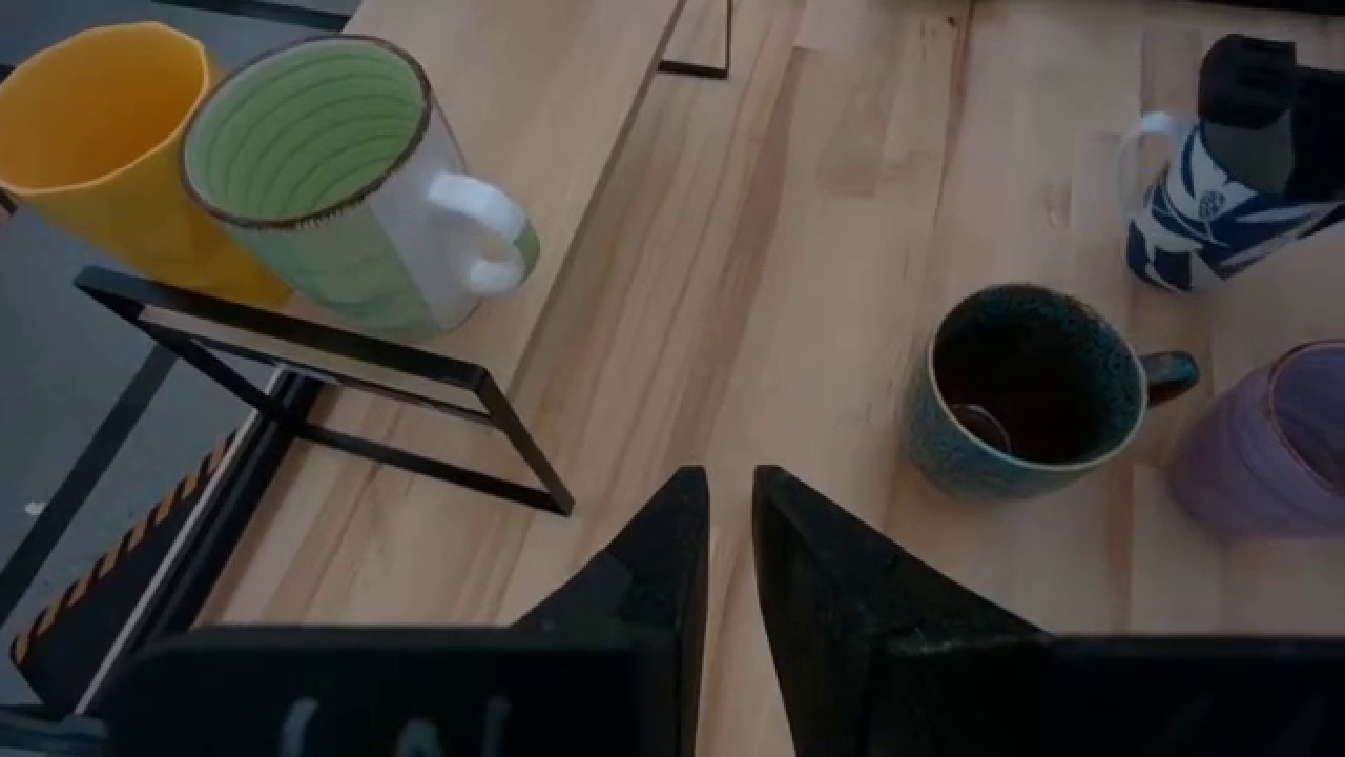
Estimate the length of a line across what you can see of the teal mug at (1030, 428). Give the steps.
Real size ≈ 10.5 cm
Opposite edges: (996, 499), (1088, 308)
Size in pixels = sqrt((1088 - 996)^2 + (499 - 308)^2) = 212 px
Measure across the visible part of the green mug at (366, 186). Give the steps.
Real size ≈ 7.8 cm
Opposite edges: (264, 260), (448, 128)
Size in pixels = sqrt((448 - 264)^2 + (260 - 128)^2) = 226 px
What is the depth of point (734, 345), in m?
0.46
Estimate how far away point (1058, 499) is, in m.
0.41
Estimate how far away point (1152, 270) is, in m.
0.45
